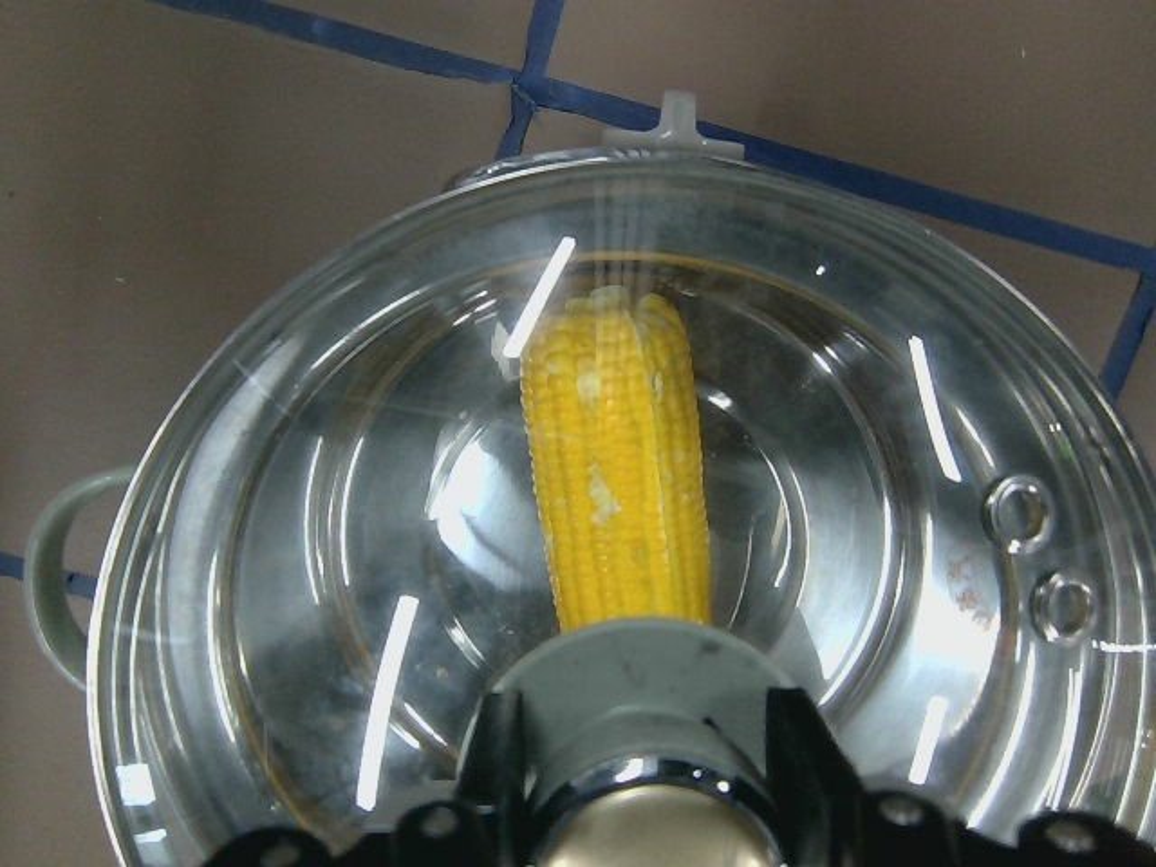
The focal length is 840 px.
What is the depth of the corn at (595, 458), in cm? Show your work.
Real span ≈ 5.1 cm
Edges: (531, 464), (702, 450)
Span in pixels = √((702 − 531)² + (464 − 450)²) = 172 px
Depth = focal length × real span ÷ span in pixels = 840 × 5.1 ÷ 172 = 24.9 cm
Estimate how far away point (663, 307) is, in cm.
23.8
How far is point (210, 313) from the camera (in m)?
0.33
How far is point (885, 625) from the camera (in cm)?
27.0
